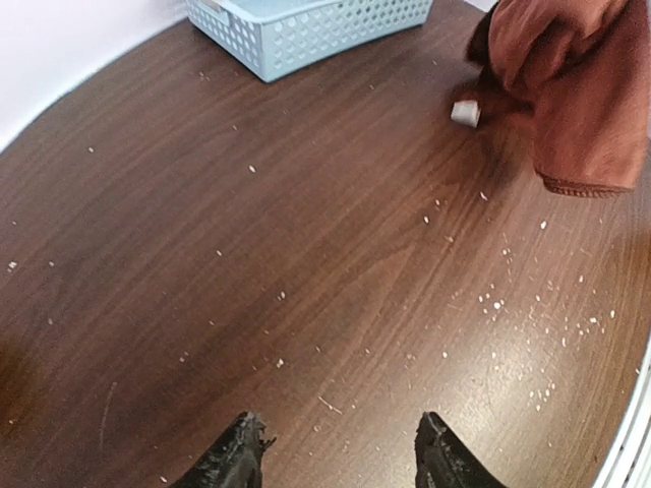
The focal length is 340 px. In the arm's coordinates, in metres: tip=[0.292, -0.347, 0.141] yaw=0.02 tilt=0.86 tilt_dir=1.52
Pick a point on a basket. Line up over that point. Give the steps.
Basket: pixel (277, 38)
Going straight down, the gripper lands at: (322, 415)
Gap right in the picture ≈ -0.052 m
Gap up in the picture ≈ 0.306 m
Picture right, in the arm's axes = (cos(yaw), sin(yaw)) = (cos(0.02), sin(0.02)) = (1.000, 0.020)
Picture up, in the arm's axes = (-sin(yaw), cos(yaw)) = (-0.020, 1.000)
Move = gap right × picture right + gap up × picture up = -0.052 × (1.000, 0.020) + 0.306 × (-0.020, 1.000) = (-0.058, 0.305) m
Target = tip + move = (0.292, -0.347) + (-0.058, 0.305) = (0.234, -0.042) m
Length of the move = √((-0.058)² + 0.305²) = 0.310 m
Already lined up (within 0.02 m)? 0.310 ≥ 0.02, so no
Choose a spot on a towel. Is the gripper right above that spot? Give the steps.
Towel: pixel (564, 63)
Going straight down, the gripper lands at: (322, 415)
Gap right in the picture ≈ 0.165 m
Gap up in the picture ≈ 0.214 m
Picture right, in the arm's axes = (cos(yaw), sin(yaw)) = (cos(0.02), sin(0.02)) = (1.000, 0.020)
Picture up, in the arm's axes = (-sin(yaw), cos(yaw)) = (-0.020, 1.000)
Move = gap right × picture right + gap up × picture up = 0.165 × (1.000, 0.020) + 0.214 × (-0.020, 1.000) = (0.161, 0.217) m
Target = tip + move = (0.292, -0.347) + (0.161, 0.217) = (0.453, -0.130) m
Length of the move = √(0.161² + 0.217²) = 0.270 m
Lined up (within 0.02 m)? 0.270 ≥ 0.02, so no
